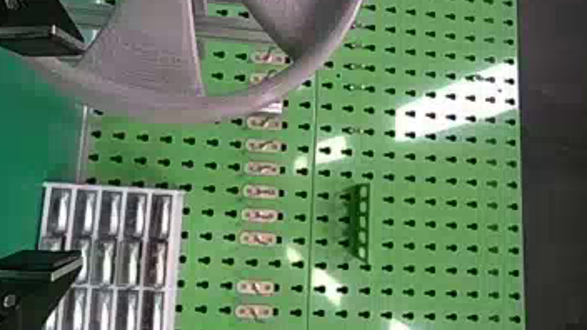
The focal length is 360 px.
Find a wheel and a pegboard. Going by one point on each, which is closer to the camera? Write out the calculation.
Wheel: at (134, 79), depth ≈ 24.8 cm
Pegboard: at (399, 127), depth ≈ 82.3 cm
Depths: 24.8 < 82.3
Closer to the camera: wheel
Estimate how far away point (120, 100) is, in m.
0.223
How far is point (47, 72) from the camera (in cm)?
21.3
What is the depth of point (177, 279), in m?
0.745
